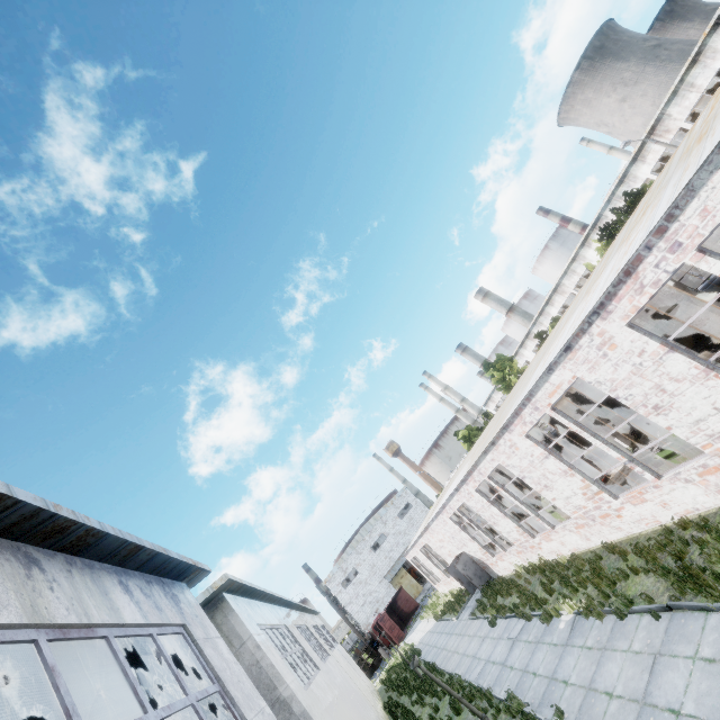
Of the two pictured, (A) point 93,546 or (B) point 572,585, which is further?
(B) point 572,585

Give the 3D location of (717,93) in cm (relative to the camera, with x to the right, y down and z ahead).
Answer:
(835, -622, 841)

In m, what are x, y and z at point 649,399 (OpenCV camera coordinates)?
(6.83, 0.94, 8.49)

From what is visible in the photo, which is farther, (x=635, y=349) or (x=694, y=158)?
(x=635, y=349)

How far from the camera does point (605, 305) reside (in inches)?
311

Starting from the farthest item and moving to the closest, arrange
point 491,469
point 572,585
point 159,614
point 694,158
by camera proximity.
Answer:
point 491,469
point 572,585
point 694,158
point 159,614

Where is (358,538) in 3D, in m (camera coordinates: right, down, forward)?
(-0.26, 27.37, 55.25)

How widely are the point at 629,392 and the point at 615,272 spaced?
10.2 ft

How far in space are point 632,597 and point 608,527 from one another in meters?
3.13

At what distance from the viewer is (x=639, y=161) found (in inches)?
1268

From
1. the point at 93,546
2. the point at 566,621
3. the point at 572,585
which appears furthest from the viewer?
the point at 572,585

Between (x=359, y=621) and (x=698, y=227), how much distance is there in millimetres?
58010

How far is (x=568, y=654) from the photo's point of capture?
33.8 feet

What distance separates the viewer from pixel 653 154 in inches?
1235

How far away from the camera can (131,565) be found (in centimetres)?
549

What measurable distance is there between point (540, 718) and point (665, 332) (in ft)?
67.6

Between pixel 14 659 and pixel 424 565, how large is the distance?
117ft

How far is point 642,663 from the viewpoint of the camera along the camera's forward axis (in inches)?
301

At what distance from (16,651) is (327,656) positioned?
19.3 m

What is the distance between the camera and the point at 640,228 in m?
7.70

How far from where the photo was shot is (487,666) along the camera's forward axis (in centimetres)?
1466

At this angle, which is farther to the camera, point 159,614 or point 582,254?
point 582,254

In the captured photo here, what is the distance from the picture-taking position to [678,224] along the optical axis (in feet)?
20.4
